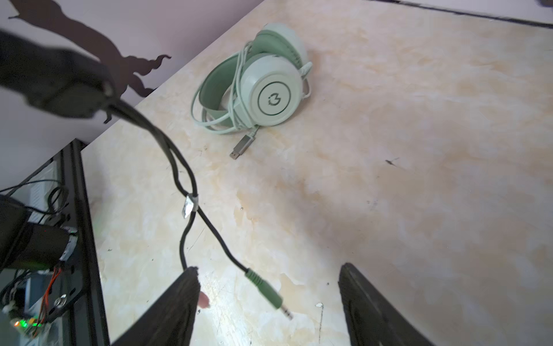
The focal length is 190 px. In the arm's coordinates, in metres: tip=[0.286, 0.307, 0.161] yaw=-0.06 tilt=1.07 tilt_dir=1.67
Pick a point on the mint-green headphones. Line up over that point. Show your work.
Mint-green headphones: pixel (263, 73)
Where the gripper would land: (304, 288)
Error right in the image ≈ -0.016 m
Error up in the image ≈ 0.225 m
Image right, in the arm's axes = (cos(yaw), sin(yaw)) = (cos(-0.06), sin(-0.06)) = (0.998, -0.060)
Image up, in the arm's axes = (-sin(yaw), cos(yaw)) = (0.060, 0.998)
Move = error right · image right + error up · image up = -0.016 · (0.998, -0.060) + 0.225 · (0.060, 0.998) = (-0.002, 0.226) m
Goal = tip + move = (0.286, 0.307) + (-0.002, 0.226) = (0.284, 0.533) m
Length of the move = √((-0.002)² + 0.226²) = 0.226 m
Lined up already (within 0.02 m)? 0.226 ≥ 0.02, so no
